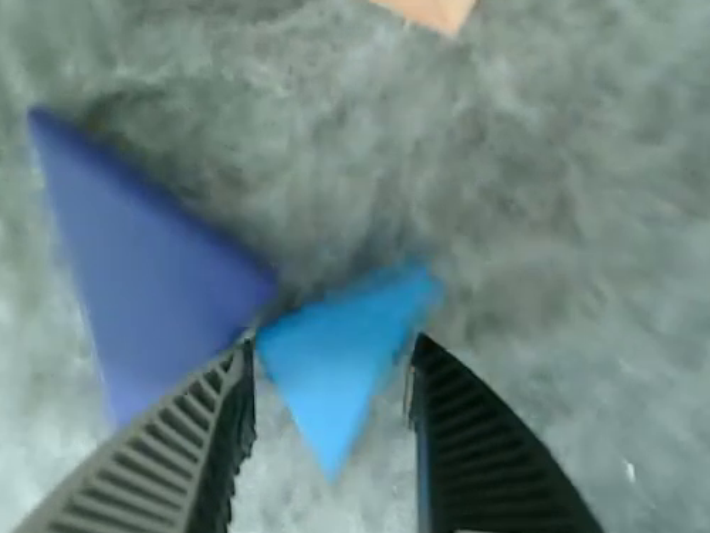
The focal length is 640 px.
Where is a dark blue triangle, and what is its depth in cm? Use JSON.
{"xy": [138, 273], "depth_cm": 11.4}
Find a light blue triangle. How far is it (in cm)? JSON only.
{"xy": [344, 344], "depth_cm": 11.7}
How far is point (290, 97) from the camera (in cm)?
10.8
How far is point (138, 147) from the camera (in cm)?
11.1
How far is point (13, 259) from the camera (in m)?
0.121
